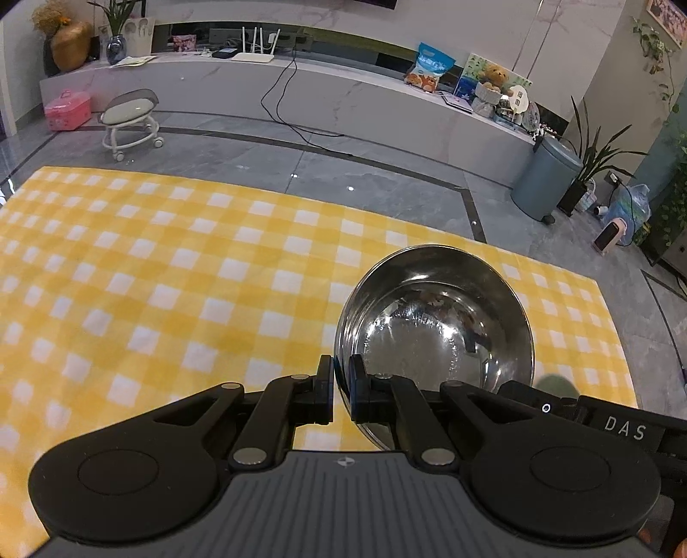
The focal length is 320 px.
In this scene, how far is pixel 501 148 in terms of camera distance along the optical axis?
4.268 feet

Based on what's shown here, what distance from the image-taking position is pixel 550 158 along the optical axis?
1110 millimetres

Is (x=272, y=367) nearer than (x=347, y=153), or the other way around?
(x=272, y=367)

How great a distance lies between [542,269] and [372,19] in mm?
1395

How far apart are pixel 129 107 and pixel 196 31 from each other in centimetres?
66.3

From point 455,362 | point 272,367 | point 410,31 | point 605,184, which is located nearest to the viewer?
point 455,362

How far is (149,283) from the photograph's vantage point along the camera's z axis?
288mm

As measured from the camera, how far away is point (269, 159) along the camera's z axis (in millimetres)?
1153

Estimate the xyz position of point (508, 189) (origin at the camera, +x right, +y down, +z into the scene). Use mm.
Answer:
(860, -502, 1445)

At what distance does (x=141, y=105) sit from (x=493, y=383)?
1444 mm

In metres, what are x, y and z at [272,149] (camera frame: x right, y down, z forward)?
(-0.289, -0.560, 1.203)

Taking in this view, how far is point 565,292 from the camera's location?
43.0 centimetres

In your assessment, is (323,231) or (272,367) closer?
(272,367)

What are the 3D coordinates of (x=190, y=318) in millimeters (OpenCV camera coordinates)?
(-144, 30, 278)

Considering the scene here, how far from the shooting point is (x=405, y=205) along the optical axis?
1133 mm

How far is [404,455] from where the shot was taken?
59 mm

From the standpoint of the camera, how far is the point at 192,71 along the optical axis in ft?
3.710

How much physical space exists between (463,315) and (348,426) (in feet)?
0.447

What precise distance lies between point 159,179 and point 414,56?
142.0cm

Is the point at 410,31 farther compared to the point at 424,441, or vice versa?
the point at 410,31

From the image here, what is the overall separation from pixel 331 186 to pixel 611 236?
57.75 inches

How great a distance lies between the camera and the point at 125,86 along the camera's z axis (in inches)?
44.82

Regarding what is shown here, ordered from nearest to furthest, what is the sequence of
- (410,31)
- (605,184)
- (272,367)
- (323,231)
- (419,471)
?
(419,471), (272,367), (323,231), (410,31), (605,184)
